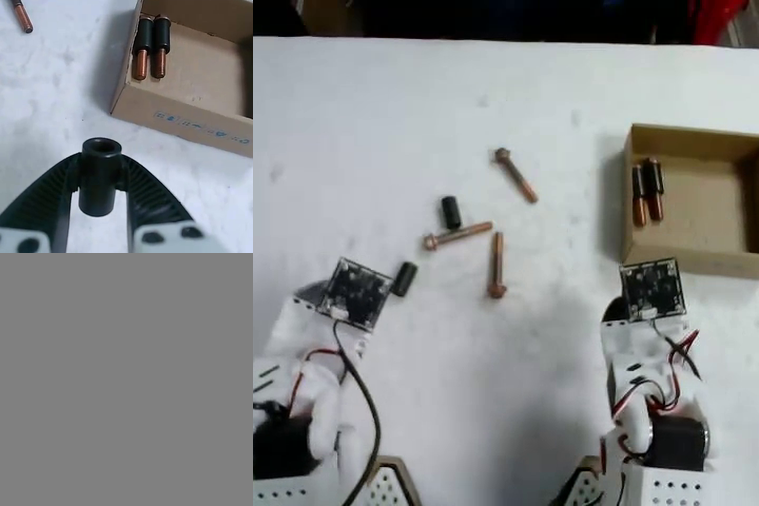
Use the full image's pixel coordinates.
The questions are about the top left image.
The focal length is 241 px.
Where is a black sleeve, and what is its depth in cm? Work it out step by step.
Position in the image: (98, 181)
Edges: (102, 216), (104, 138)
Apparent size = sqrt((104 - 102)^2 + (216 - 138)^2) = 78 px
True size: about 4.3 cm
Distance from the camera = focal length * true size / apparent size = 241 * 4.3 / 78 = 13.3 cm
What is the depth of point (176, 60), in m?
0.26
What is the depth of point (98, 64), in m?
0.24
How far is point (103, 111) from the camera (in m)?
0.22
